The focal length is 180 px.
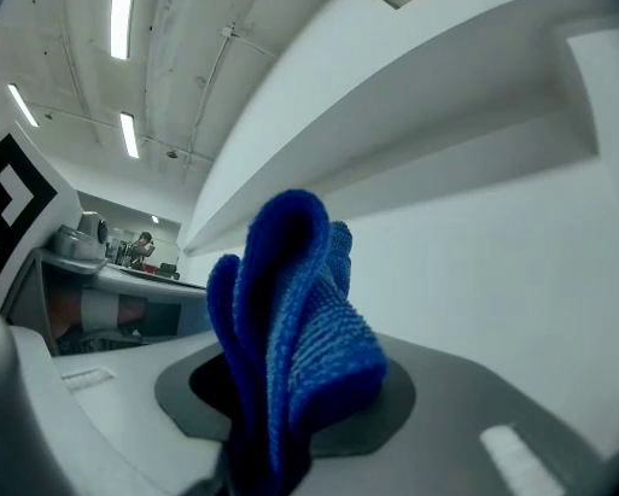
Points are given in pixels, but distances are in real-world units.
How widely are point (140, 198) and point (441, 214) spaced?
4942 millimetres

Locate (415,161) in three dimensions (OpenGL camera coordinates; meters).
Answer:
(0.203, 0.160, -0.300)

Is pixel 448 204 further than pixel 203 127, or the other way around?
pixel 203 127

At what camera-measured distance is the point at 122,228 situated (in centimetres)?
317.3

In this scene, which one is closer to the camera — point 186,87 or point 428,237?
point 428,237

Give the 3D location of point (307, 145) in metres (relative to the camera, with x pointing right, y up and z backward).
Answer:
(-0.003, 0.248, -0.402)

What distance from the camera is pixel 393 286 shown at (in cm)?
29.2

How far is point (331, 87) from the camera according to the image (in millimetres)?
304

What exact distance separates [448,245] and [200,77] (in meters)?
2.452

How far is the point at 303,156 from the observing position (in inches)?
17.31

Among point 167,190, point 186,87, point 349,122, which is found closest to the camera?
point 349,122

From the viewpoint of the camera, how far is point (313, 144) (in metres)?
0.396

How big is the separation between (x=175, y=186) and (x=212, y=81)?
296.6cm

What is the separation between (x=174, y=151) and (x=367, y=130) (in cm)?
339.6

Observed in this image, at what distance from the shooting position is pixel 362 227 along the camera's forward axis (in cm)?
36.8

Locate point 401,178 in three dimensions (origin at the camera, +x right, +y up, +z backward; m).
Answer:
(0.178, 0.131, -0.318)

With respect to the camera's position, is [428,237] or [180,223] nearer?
[428,237]

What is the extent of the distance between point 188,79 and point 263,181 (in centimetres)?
206.3

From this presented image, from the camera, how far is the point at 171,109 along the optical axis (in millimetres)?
1589

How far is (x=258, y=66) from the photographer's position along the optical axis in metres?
1.221

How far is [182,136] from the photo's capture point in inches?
81.72

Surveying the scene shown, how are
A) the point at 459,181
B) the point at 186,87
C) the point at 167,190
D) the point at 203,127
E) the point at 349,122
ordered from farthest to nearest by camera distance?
the point at 167,190, the point at 203,127, the point at 186,87, the point at 349,122, the point at 459,181

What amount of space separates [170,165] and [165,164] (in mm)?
108
